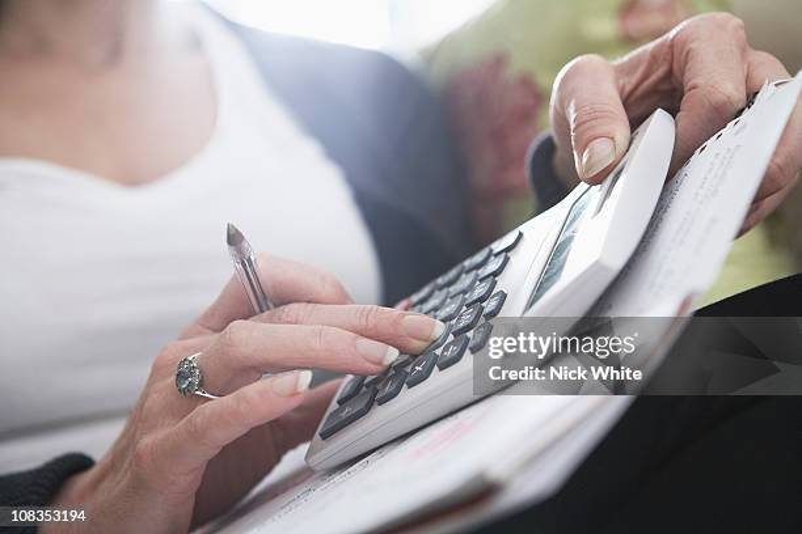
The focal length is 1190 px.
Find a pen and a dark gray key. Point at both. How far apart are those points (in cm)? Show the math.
Pen: at (247, 268), depth ≈ 46.0 cm
Dark gray key: at (347, 412), depth ≈ 42.6 cm
Difference across the image ≈ 6.6 cm
Depth difference = 46.0 - 42.6 = 3.4 cm
Distance = sqrt(difference across the image^2 + depth difference^2) = sqrt(6.6^2 + 3.4^2) = 7.4 cm
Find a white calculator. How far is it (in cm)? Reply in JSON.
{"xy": [503, 288], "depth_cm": 42.4}
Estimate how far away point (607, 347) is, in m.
0.36
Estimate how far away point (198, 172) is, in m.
0.68
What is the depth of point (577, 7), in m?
0.68
